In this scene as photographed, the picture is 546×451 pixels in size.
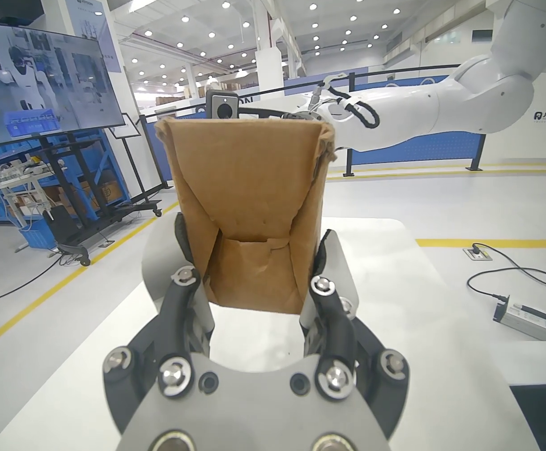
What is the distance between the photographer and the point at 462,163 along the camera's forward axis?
9.127 feet

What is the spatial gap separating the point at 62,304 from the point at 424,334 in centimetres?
189.6

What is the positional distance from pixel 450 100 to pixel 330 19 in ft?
22.88

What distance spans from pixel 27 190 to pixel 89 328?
1.71 meters

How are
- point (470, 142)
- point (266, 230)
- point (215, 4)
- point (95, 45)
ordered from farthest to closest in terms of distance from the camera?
point (215, 4), point (470, 142), point (95, 45), point (266, 230)

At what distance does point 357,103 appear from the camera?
26.9 centimetres

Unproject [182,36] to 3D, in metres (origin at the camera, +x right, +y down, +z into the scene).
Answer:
(-1.918, -4.039, 4.333)

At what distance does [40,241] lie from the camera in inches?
76.39

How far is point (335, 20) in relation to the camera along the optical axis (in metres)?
5.20

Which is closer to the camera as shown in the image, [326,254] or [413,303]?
[326,254]

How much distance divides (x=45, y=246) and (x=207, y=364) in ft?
9.93

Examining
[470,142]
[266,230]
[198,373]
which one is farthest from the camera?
[470,142]

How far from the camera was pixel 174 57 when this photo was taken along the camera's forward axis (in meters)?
4.65

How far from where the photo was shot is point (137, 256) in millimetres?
1675

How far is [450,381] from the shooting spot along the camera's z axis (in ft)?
0.81

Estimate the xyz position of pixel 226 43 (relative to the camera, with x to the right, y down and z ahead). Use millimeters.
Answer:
(-1091, -4301, 4930)

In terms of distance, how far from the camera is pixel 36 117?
1.39 metres

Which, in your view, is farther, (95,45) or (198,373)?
(95,45)

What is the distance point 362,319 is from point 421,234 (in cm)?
155.0

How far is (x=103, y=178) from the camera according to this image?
2479mm

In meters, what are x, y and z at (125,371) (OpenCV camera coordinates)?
(-0.046, 0.046, 0.059)

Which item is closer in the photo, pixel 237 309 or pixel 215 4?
pixel 237 309

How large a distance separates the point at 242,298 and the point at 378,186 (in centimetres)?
271.9
